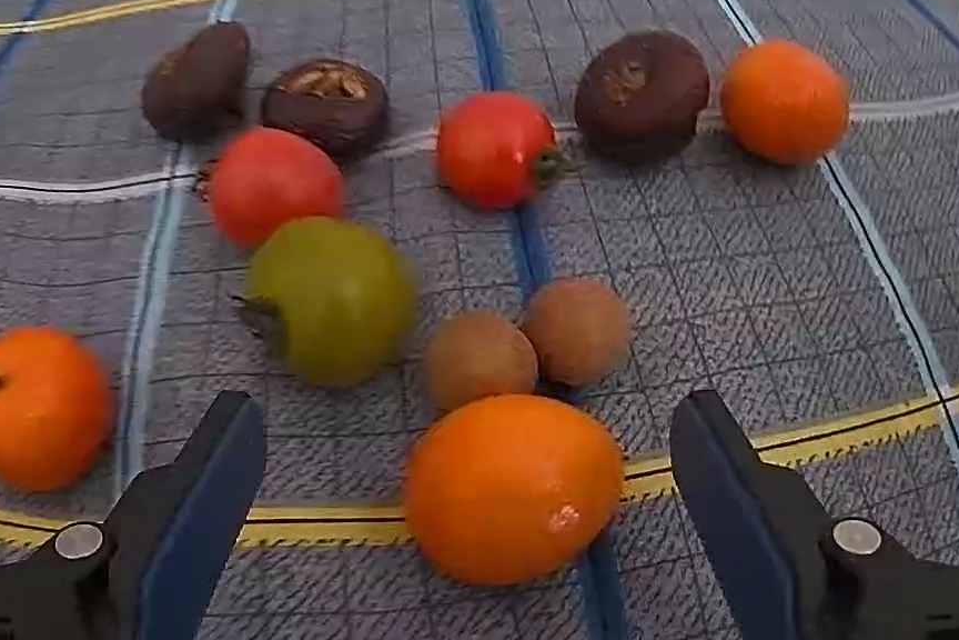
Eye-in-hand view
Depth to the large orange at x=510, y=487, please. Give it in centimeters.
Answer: I'd estimate 11.2 centimeters.
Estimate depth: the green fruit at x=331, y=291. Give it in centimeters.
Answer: 13.6 centimeters from the camera.
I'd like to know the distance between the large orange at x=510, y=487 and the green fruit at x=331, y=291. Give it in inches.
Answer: Straight line: 2.1 inches.
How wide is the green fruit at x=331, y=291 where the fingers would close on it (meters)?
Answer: Something like 0.034 meters.
